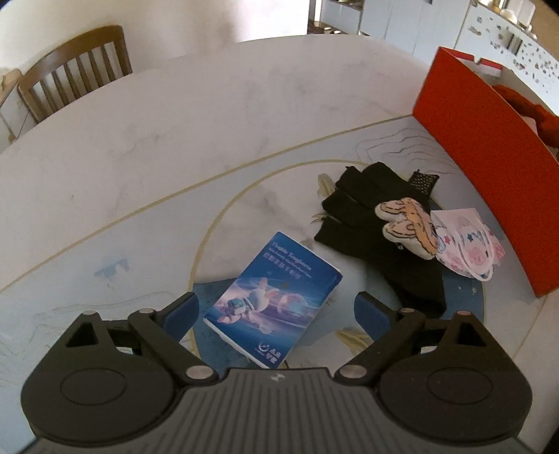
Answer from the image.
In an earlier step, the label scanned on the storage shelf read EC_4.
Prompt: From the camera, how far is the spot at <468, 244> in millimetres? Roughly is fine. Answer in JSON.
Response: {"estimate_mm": 196}

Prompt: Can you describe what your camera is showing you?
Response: My black gripper is over a light tabletop with a blue packet, a black cloth, a small brown item and a pink-and-white patterned item, with a red box to the right and a chair behind.

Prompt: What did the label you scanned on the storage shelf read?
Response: It read EC_4.

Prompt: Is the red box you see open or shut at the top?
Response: It is open at the top.

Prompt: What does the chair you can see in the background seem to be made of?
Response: It seems to be made of wood.

